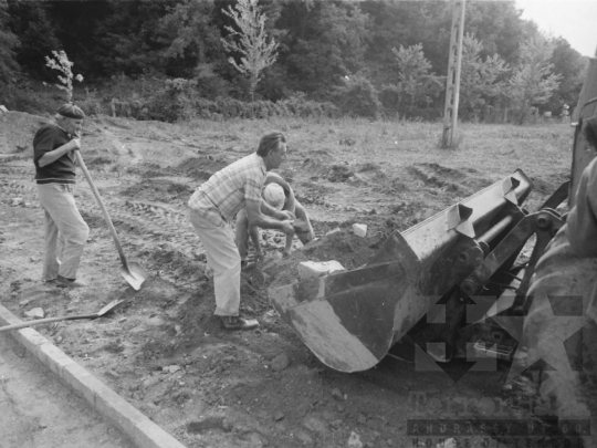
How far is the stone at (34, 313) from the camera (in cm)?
489.5
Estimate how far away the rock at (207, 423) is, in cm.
324.0
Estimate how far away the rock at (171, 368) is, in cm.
390.5
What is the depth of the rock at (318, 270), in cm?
341.8
